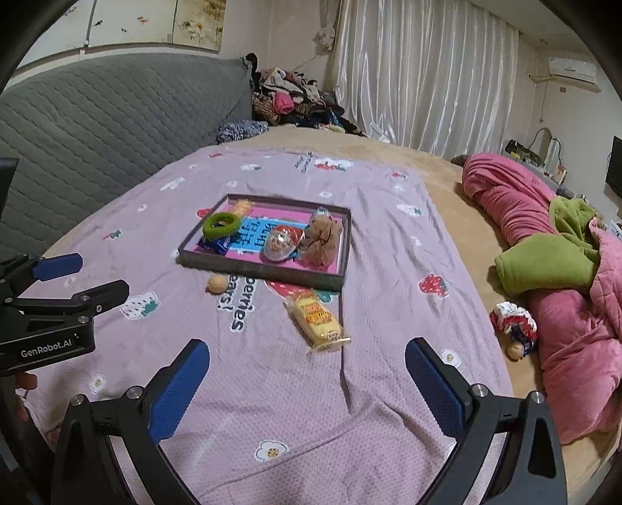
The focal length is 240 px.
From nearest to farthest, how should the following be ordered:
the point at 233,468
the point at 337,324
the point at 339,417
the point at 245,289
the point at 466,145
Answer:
the point at 233,468 → the point at 339,417 → the point at 337,324 → the point at 245,289 → the point at 466,145

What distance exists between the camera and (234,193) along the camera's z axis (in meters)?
0.545

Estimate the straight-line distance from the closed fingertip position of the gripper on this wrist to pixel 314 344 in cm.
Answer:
16.8

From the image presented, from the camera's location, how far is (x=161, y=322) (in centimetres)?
29.4

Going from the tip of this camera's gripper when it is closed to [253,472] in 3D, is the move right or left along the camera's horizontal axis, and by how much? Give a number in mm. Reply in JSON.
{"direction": "left", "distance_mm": 56}

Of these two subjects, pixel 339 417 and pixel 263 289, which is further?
pixel 263 289

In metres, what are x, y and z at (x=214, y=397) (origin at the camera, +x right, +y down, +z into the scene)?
(-0.105, 0.140, 0.224)

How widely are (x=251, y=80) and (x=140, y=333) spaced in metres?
1.934

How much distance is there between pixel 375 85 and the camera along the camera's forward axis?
1.817 meters

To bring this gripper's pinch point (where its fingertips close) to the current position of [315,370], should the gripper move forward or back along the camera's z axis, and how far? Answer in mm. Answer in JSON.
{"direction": "forward", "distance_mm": 137}

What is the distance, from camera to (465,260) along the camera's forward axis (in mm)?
481

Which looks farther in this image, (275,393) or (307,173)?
(307,173)

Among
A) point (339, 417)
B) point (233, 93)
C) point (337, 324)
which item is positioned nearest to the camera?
point (339, 417)

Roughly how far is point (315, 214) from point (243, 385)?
337 millimetres

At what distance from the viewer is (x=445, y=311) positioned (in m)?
0.349

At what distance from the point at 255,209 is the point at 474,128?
9.536 ft

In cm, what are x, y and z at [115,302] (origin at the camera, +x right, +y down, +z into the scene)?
(-13.9, 2.2, 12.8)

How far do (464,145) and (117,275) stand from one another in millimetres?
3180

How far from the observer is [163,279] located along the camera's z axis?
1.189 feet

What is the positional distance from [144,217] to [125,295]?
0.478 m

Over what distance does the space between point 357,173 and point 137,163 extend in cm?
84.3

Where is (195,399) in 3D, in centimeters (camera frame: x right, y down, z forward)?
(-12.7, 14.3, 21.7)

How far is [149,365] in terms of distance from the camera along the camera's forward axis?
0.240 m

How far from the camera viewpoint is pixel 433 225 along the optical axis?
0.561 metres

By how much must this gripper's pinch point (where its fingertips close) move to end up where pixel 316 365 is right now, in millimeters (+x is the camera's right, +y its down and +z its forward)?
(7, 76, 142)

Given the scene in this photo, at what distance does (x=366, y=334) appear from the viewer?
31.1 cm

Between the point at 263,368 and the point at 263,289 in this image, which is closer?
the point at 263,368
